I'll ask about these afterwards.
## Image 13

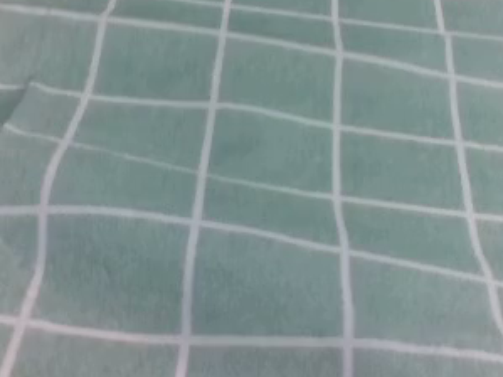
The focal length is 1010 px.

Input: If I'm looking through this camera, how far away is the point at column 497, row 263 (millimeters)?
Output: 307
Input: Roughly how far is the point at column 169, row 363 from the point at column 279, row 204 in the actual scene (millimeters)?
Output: 70
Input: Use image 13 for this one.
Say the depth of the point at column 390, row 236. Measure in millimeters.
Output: 310
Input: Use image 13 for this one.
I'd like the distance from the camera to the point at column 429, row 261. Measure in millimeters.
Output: 304
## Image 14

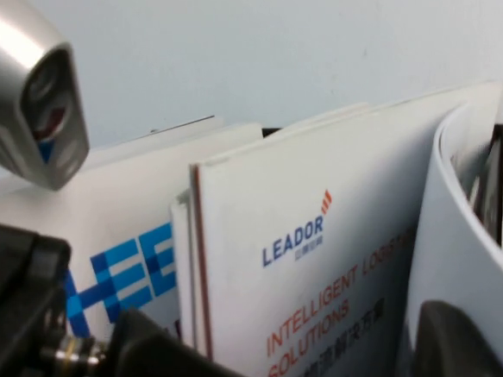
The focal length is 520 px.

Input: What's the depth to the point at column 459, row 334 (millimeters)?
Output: 95
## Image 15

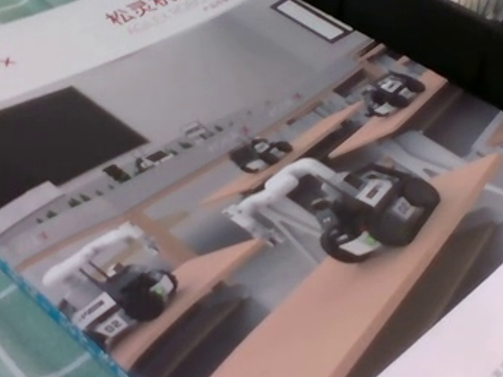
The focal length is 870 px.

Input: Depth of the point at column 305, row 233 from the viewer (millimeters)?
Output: 303
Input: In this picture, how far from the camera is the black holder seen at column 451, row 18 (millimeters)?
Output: 370
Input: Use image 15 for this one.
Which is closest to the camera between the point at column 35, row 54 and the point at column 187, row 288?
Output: point at column 187, row 288
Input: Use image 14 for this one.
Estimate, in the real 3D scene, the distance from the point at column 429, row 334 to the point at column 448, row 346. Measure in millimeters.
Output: 11
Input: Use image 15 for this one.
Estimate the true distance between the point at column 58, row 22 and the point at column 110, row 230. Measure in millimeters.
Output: 138
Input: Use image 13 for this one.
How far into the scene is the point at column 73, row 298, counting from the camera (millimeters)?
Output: 275
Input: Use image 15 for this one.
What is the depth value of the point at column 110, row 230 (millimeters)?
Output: 300
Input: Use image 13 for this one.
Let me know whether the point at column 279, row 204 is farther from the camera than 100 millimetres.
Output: Yep.
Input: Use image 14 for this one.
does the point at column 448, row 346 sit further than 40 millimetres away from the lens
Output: Yep.
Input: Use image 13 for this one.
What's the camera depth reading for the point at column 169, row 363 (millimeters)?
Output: 264
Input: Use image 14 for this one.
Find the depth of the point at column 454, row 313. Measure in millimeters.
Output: 104
